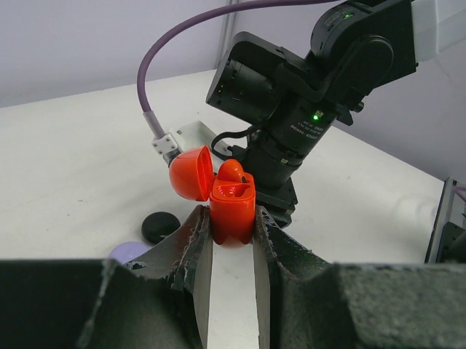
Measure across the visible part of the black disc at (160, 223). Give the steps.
True span ≈ 4.5 cm
Edges: (143, 236), (173, 215)
Apparent span = √((173 - 143)² + (236 - 215)²) = 37 px
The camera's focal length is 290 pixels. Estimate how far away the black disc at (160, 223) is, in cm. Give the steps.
Distance from the camera = focal length × true span / apparent span = 290 × 4.5 / 37 = 35.3 cm
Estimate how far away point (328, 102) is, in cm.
24.7
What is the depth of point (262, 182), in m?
0.305
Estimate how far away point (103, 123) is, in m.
0.534
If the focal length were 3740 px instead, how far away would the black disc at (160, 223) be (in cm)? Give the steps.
Distance from the camera = focal length × true span / apparent span = 3740 × 4.5 / 37 = 454.9 cm
